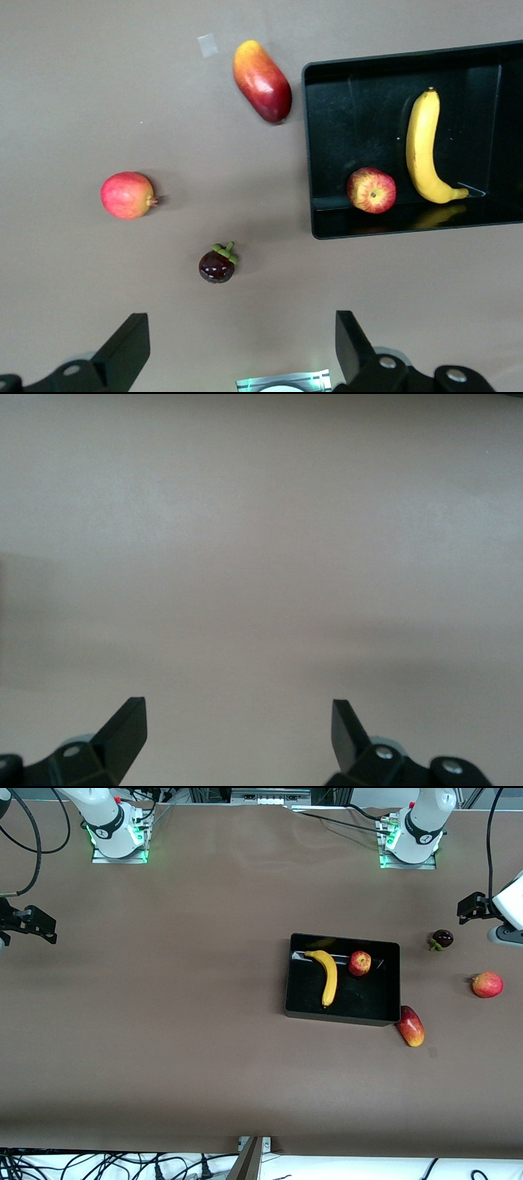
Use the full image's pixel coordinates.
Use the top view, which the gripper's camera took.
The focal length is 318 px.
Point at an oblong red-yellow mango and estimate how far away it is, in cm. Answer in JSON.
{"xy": [262, 81], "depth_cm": 43.8}
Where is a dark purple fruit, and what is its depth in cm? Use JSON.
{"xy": [218, 265], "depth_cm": 53.2}
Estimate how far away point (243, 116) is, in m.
0.509
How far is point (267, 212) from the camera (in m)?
0.555
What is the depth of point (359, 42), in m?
0.476
